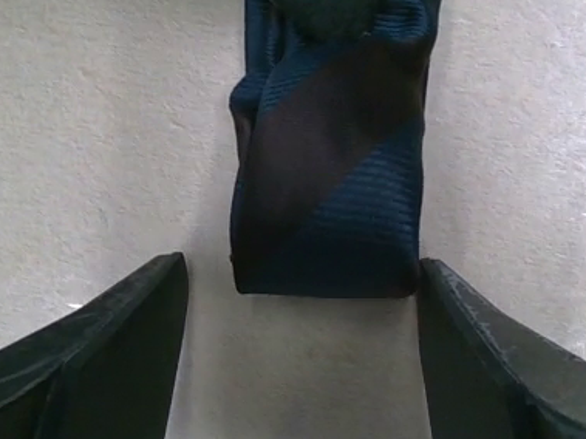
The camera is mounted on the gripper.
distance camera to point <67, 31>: 15.6 cm.
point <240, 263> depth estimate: 12.7 cm.
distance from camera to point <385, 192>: 12.2 cm.
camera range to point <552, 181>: 15.1 cm.
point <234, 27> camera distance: 15.3 cm.
